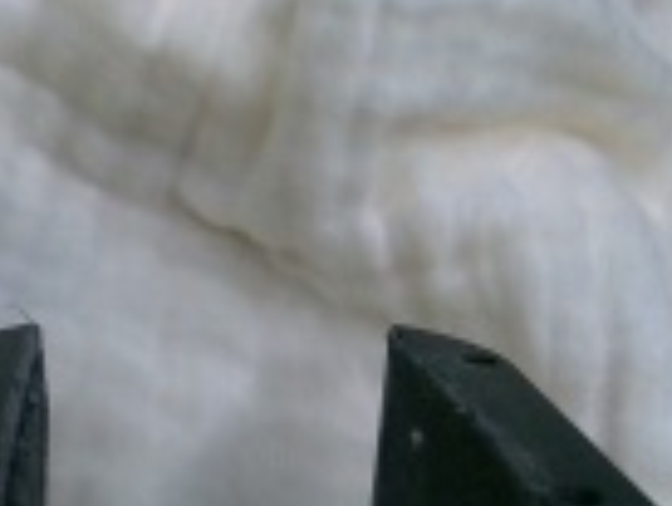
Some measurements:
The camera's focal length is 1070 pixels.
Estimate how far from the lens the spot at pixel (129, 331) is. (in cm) 10.7
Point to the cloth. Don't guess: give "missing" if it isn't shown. (458, 76)
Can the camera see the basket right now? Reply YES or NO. NO
